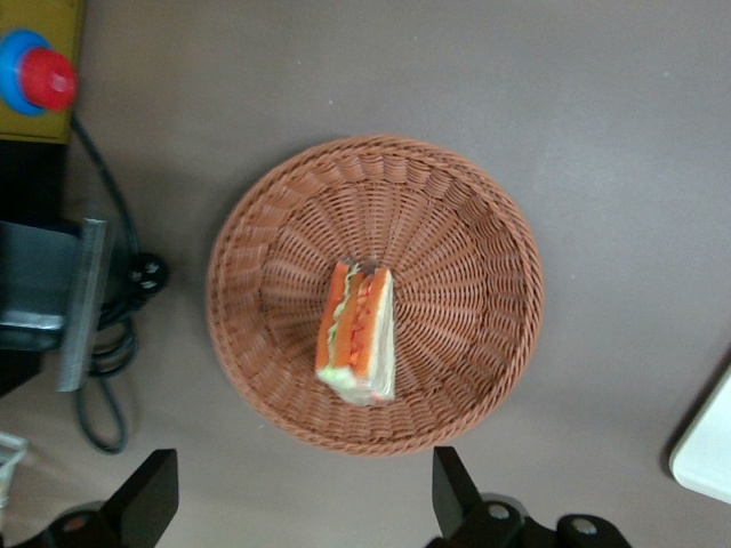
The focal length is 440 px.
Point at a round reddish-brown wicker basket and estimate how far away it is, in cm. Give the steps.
Pixel: (480, 228)
Opposite edges: (207, 296), (543, 296)
Size in pixels = 543 - 207 = 336 px
Physical size ~ 29.0 cm
Depth = focal length * physical size / size in pixels = 440 * 29.0 / 336 = 38.0 cm
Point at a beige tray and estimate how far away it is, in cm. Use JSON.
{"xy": [708, 457], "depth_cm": 49.1}
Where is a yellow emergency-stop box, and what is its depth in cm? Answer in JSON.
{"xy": [40, 74], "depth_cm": 31.2}
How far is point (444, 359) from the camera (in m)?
0.44
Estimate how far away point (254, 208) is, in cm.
36.1
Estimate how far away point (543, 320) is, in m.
0.45
